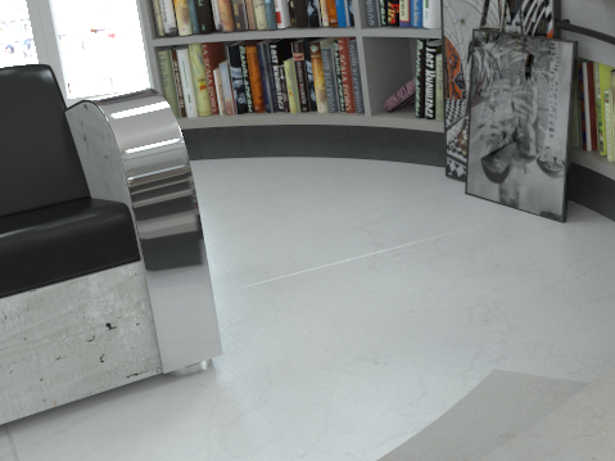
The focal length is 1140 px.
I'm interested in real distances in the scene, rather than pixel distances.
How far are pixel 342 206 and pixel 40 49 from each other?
1.88 metres

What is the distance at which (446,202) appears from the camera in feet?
12.4

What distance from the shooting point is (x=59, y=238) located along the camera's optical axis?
99.9 inches

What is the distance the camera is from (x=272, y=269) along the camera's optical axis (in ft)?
11.1

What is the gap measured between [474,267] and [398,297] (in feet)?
0.88

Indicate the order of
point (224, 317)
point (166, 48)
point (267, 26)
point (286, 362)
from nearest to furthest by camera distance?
point (286, 362)
point (224, 317)
point (267, 26)
point (166, 48)

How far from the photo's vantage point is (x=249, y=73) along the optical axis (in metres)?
4.58

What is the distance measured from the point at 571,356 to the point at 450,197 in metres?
1.32

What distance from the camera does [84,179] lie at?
9.61 feet

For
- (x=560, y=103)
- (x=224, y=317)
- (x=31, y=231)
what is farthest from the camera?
(x=560, y=103)

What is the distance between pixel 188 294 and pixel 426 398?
0.61 m

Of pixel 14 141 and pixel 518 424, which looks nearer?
pixel 518 424

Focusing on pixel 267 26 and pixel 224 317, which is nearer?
pixel 224 317

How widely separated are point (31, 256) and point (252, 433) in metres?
0.61

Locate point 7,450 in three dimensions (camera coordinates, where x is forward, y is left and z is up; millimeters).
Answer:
(2522, 642, -470)

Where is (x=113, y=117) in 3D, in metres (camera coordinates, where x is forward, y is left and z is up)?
(2.60, 0.43, 0.26)

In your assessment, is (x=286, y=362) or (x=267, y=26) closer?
(x=286, y=362)

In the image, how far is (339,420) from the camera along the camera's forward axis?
2433mm

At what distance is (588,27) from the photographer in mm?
3277

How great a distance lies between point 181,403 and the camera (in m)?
2.61

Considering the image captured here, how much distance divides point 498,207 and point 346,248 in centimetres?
55

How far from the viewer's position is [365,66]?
426cm

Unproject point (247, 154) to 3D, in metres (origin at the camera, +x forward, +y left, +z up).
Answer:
(4.66, 0.24, 0.31)
